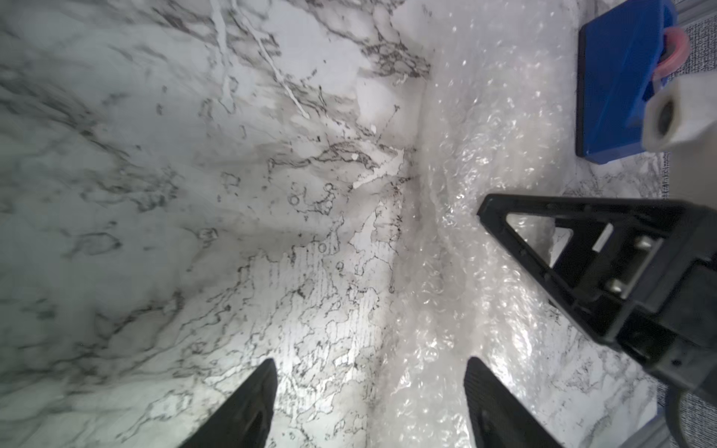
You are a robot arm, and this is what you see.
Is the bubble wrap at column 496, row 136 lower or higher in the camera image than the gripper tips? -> Higher
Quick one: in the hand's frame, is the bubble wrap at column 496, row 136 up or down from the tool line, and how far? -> 2.5 inches up
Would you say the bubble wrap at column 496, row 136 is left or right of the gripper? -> Right
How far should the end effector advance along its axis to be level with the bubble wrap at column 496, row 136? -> Around 4.4 inches
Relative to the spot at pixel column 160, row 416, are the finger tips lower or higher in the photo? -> Higher
